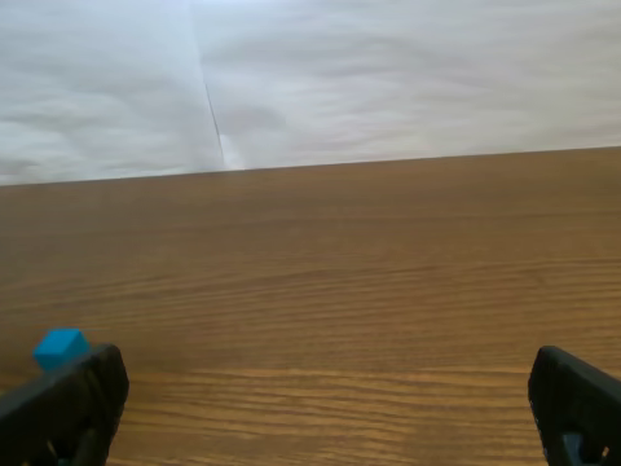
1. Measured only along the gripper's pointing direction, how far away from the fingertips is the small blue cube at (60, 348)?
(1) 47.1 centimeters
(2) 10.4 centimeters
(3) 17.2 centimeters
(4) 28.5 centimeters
3
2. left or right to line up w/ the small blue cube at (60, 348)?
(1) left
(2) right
1
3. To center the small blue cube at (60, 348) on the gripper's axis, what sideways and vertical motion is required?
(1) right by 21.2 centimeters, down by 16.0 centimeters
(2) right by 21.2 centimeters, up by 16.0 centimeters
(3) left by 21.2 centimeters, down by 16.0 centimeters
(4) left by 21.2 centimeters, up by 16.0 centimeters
3
